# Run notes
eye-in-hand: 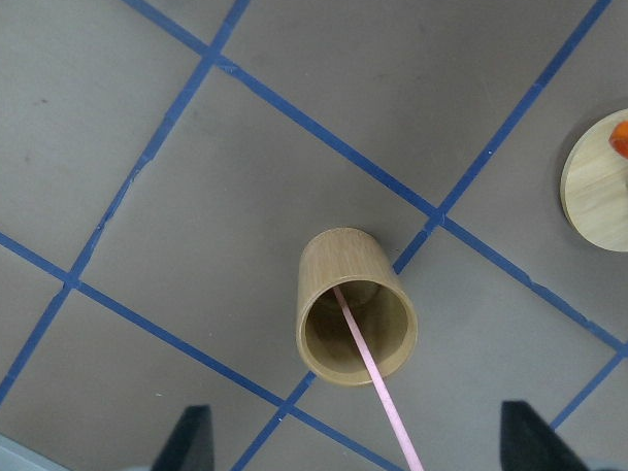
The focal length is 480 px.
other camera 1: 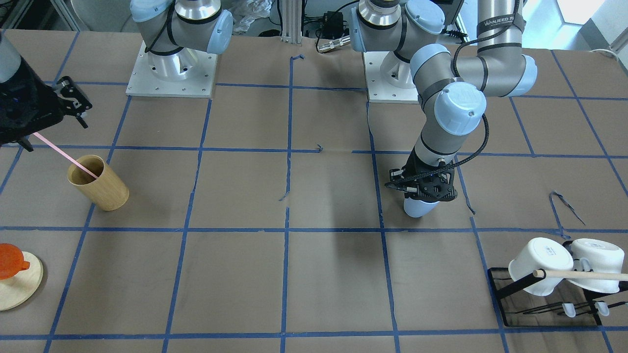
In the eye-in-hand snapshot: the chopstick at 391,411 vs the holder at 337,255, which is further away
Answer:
The holder
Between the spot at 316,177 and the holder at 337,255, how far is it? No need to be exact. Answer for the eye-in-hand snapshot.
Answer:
About 9 centimetres
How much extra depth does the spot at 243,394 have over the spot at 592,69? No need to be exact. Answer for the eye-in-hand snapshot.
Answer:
About 7 centimetres
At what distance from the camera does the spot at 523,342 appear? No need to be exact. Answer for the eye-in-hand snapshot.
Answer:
About 45 centimetres
